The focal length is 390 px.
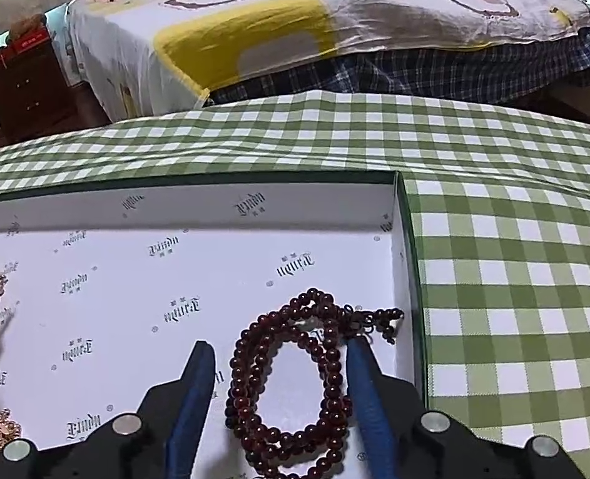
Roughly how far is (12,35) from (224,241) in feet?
7.213

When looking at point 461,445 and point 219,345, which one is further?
point 219,345

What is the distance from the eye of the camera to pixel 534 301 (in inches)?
6.39

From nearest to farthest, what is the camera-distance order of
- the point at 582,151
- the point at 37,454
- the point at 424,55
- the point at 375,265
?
the point at 37,454 < the point at 375,265 < the point at 582,151 < the point at 424,55

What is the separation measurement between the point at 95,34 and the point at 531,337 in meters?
0.951

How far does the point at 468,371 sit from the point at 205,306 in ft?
0.409

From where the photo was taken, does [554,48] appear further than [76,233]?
Yes

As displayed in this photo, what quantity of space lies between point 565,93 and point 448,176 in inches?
57.89

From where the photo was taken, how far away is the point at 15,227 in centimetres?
24.4

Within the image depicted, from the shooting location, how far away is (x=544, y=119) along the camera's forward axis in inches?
12.69

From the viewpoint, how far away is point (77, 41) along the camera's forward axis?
1.264 m

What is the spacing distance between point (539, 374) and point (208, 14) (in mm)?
484

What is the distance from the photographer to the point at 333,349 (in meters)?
0.147

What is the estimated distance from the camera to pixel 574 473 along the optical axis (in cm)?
5.1

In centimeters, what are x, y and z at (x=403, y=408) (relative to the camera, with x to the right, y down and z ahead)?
(2.6, 3.9, 8.1)

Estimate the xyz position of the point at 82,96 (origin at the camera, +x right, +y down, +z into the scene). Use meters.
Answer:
(-1.281, -0.889, 1.961)

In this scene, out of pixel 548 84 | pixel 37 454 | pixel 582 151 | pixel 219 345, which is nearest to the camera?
pixel 37 454

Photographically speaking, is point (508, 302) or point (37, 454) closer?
point (37, 454)

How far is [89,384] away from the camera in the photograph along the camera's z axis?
0.152 metres

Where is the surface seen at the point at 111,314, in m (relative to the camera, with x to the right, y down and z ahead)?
(-0.095, 0.039, 0.180)

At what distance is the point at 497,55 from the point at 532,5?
1.084 feet

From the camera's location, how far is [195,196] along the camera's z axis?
0.206 metres

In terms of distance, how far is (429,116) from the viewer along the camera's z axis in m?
0.332
